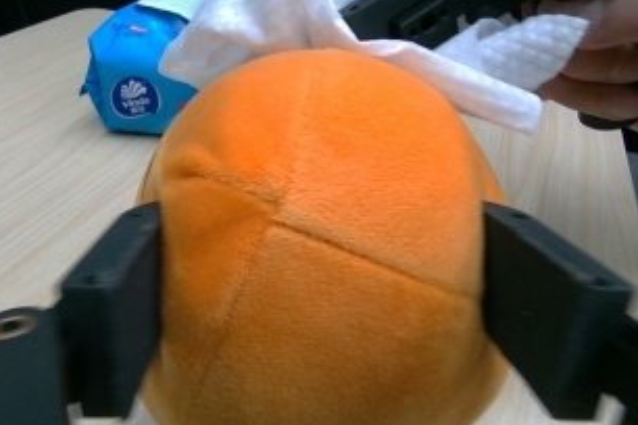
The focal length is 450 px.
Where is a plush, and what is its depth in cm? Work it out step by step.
Position in the image: (320, 182)
Opposite edges: (162, 253), (481, 247)
Apparent span = √((481 - 162)² + (253 - 247)²) = 319 px
Real span ≈ 6.0 cm
Depth = focal length · real span / apparent span = 450 · 6.0 / 319 = 8.5 cm
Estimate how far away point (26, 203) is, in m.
0.27
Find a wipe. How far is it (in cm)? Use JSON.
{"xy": [267, 13], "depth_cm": 12.4}
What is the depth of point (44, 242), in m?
0.24
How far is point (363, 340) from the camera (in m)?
0.08
